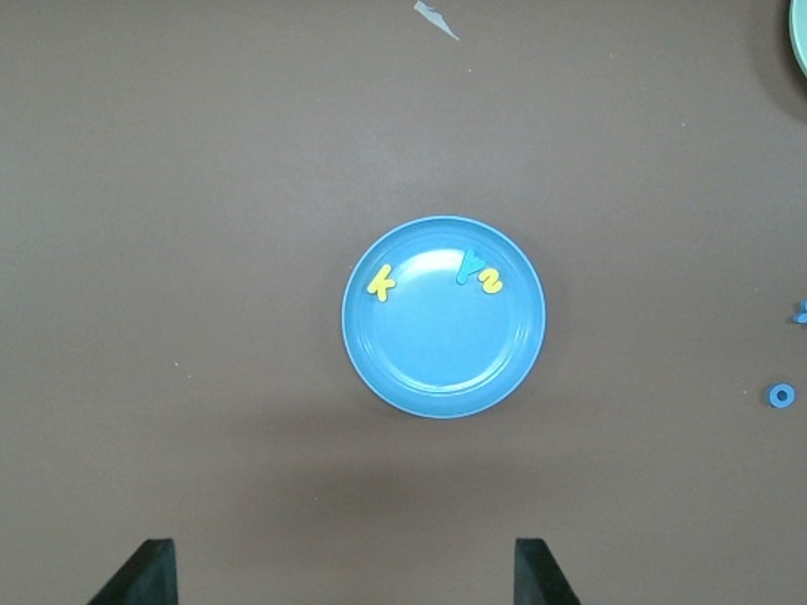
Is the blue plate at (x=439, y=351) beyond where the jaws end up after a 1 m advance along their pointing direction? Answer: nope
Side of the blue plate with respect to the end effector: left or right? Answer: right
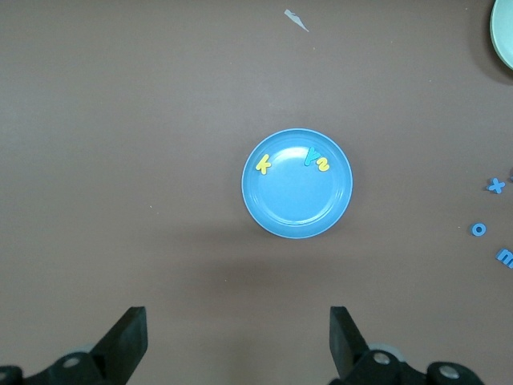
Is the blue plate at (x=292, y=202) beyond where the jaws end up after a 0.3 m advance along their pointing direction? Answer: yep
Side of the blue plate at (x=292, y=202) with respect to the end effector: left or right? Answer: right
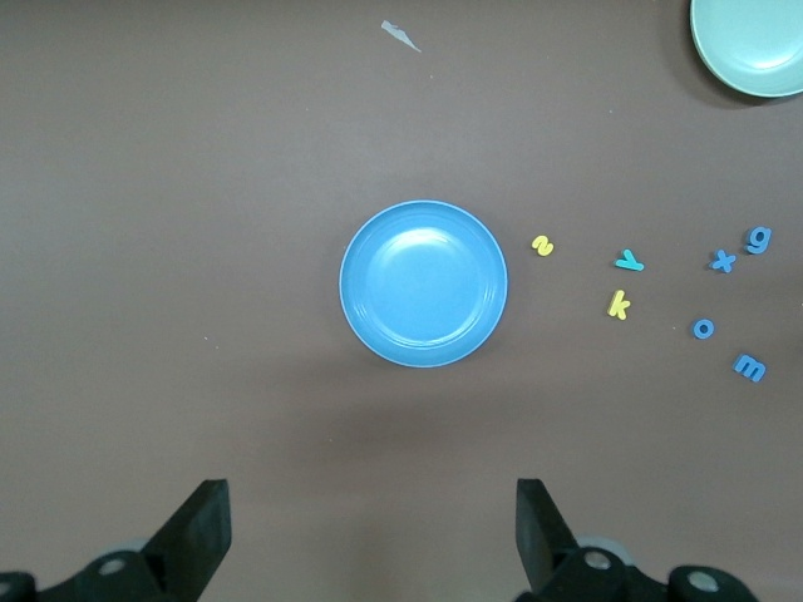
Is the blue plate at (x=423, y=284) beyond where the jaws end up after a 0.28 m advance along their pointing direction? Answer: yep
Side of the blue plate with respect to the end effector: left or right? Answer: right
